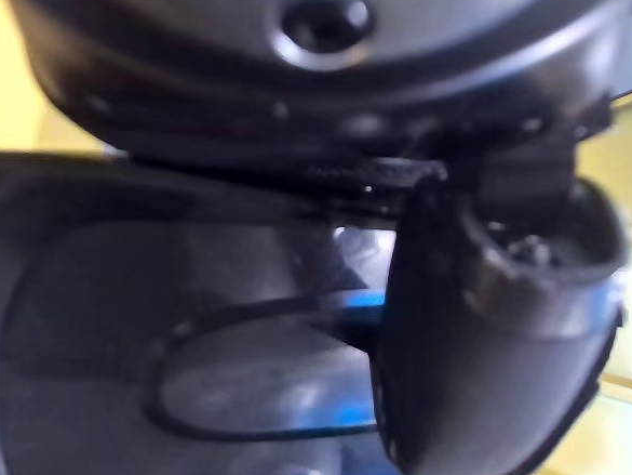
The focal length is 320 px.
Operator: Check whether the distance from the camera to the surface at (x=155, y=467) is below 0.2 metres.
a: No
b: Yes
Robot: b
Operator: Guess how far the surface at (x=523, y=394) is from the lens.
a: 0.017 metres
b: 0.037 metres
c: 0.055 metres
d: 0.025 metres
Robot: c
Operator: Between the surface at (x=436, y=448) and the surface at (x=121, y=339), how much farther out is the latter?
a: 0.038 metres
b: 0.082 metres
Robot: a
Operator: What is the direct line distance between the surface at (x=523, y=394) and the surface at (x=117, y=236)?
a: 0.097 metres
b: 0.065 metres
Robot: a
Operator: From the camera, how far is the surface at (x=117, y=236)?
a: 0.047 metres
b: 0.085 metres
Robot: b
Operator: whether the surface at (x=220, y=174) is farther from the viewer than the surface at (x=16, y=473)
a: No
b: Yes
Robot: a
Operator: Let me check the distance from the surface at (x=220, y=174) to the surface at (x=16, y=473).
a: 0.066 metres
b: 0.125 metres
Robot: b
